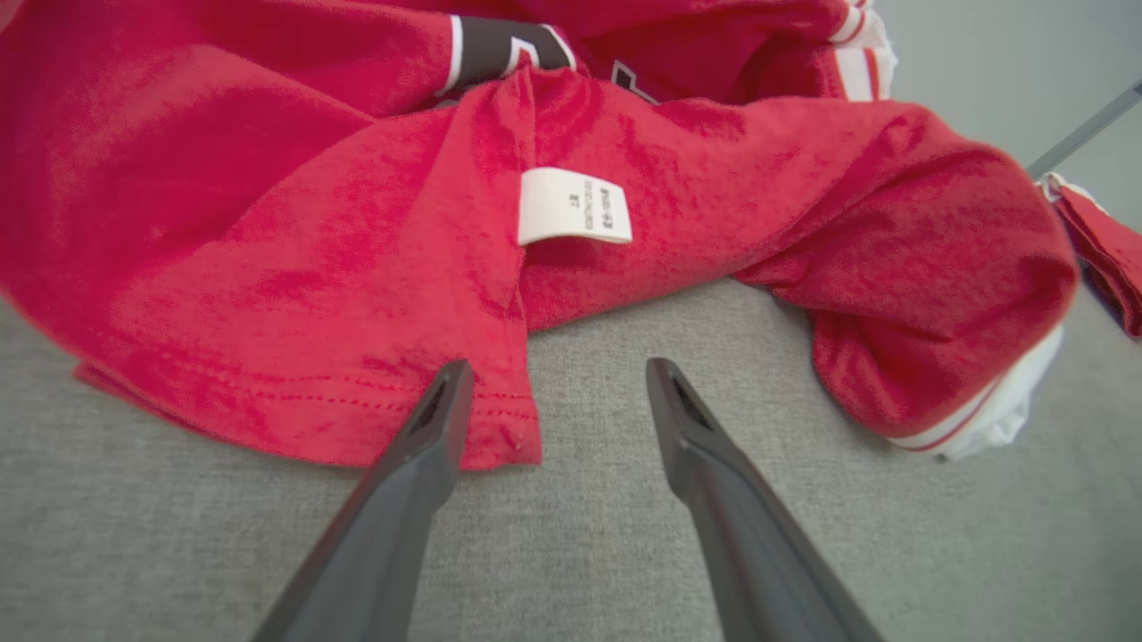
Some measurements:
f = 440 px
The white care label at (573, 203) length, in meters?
0.030m
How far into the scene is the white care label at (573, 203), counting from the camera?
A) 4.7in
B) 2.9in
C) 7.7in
A
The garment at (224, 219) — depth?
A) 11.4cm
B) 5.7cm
A
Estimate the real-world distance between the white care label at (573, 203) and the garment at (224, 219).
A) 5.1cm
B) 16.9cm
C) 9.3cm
C
